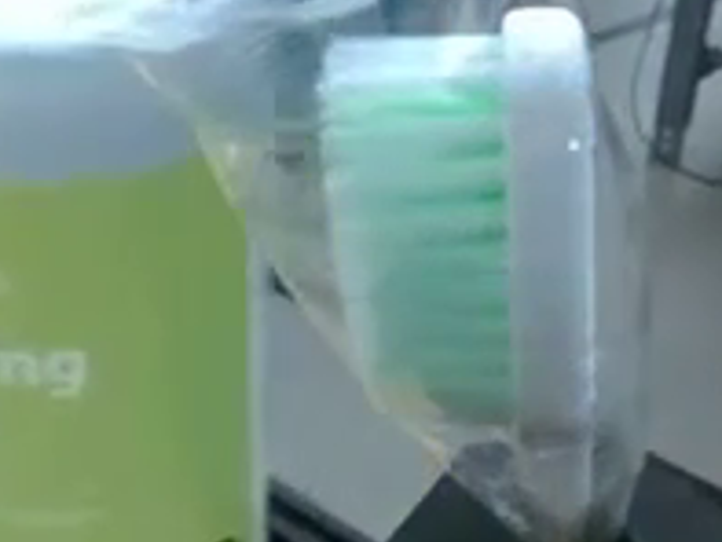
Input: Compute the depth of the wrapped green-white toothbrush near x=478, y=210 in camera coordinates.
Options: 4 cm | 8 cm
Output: 8 cm
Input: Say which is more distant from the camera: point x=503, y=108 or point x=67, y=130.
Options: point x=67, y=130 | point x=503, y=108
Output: point x=67, y=130
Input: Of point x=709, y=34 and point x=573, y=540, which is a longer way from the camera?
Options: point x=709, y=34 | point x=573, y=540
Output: point x=709, y=34
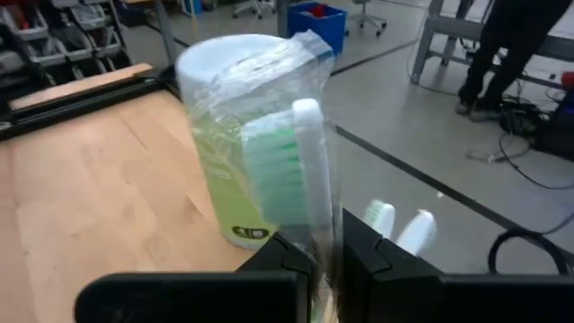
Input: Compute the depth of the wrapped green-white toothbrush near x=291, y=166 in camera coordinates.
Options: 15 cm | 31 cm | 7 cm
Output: 7 cm
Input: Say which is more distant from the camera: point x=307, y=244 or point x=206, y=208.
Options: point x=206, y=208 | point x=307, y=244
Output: point x=206, y=208
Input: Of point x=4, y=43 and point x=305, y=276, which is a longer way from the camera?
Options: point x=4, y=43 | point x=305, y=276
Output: point x=4, y=43
